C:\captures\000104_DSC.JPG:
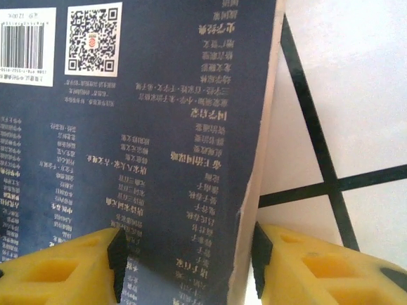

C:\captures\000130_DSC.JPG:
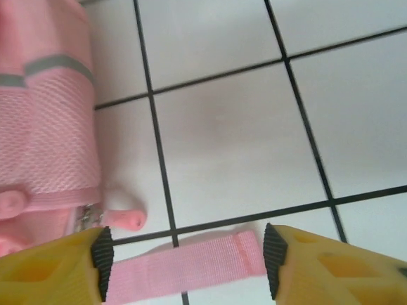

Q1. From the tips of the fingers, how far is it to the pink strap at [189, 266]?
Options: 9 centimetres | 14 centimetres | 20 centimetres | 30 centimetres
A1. 9 centimetres

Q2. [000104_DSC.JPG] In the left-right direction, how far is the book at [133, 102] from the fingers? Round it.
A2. left 2 centimetres

